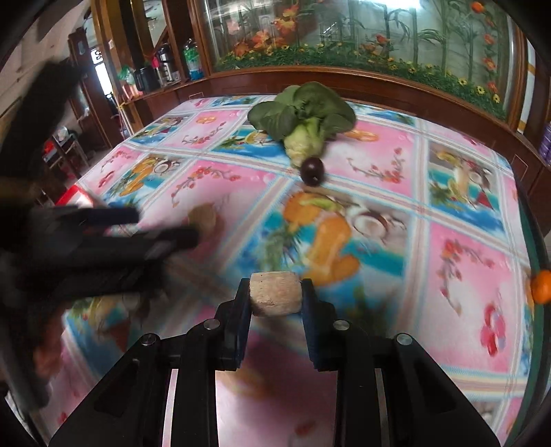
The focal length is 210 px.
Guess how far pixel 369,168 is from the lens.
Close to 8.5 inches.
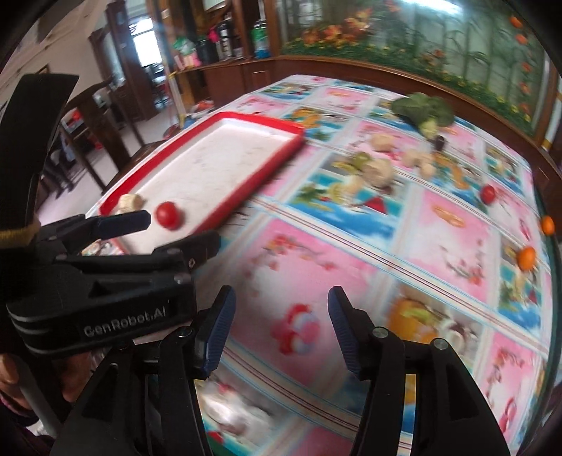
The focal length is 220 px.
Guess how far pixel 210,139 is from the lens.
Close to 14.2 inches.
